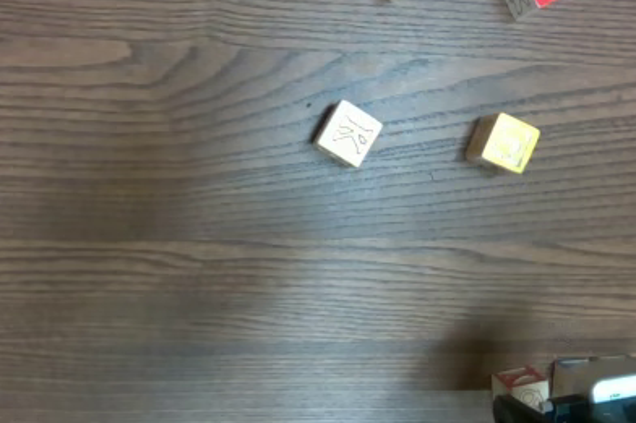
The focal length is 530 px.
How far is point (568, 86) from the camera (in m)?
0.355
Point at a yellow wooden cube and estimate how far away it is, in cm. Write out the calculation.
Position in the image: (503, 145)
Endpoints: (474, 131), (531, 154)
Span in pixels = √((531 - 474)² + (154 - 131)²) = 61 px
True span ≈ 3.9 cm
Distance from the camera = focal length × true span / span in pixels = 530 × 3.9 / 61 = 33.9 cm
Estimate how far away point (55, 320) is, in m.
0.346
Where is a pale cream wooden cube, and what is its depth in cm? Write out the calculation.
Position in the image: (351, 130)
Endpoints: (334, 157), (362, 110)
Span in pixels = √((362 - 334)² + (157 - 110)²) = 55 px
True span ≈ 3.3 cm
Distance from the camera = focal length × true span / span in pixels = 530 × 3.3 / 55 = 31.8 cm
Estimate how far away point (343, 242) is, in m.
0.358
